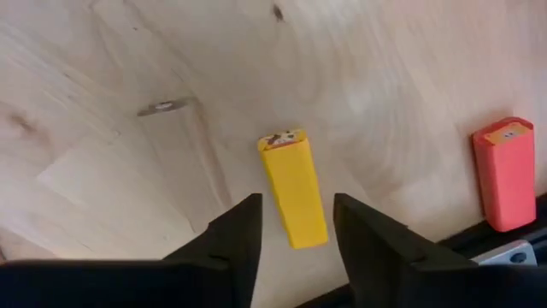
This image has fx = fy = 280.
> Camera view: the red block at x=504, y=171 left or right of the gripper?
right
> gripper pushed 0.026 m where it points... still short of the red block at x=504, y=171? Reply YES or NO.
YES
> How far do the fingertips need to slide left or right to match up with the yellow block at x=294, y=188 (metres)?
left by 0.001
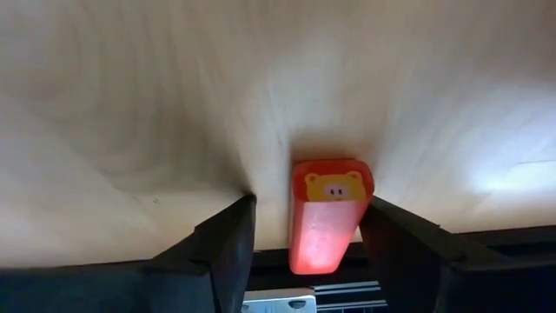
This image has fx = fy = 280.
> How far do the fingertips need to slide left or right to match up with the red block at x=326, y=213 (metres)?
right by 0.004
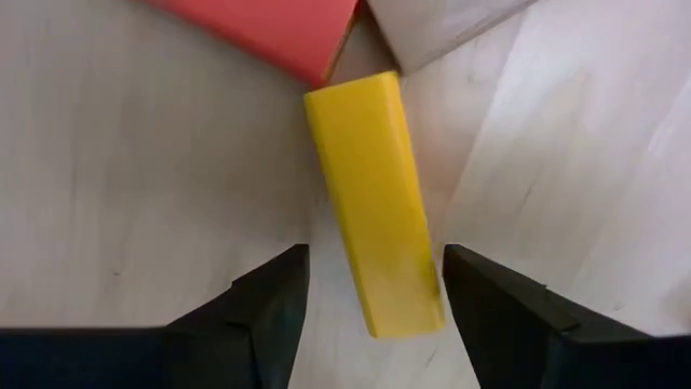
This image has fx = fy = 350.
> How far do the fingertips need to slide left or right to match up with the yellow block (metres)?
left by 0.004
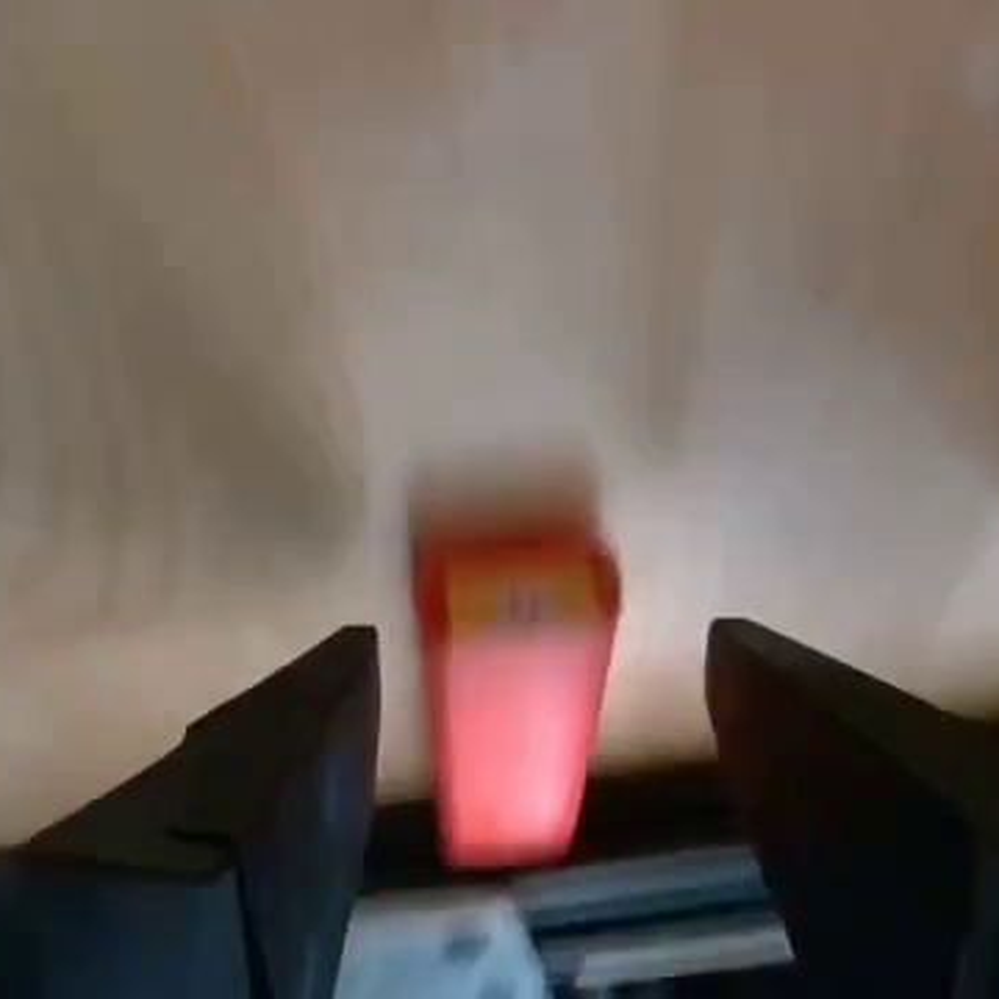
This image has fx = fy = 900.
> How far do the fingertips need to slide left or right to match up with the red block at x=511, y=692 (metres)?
left by 0.004
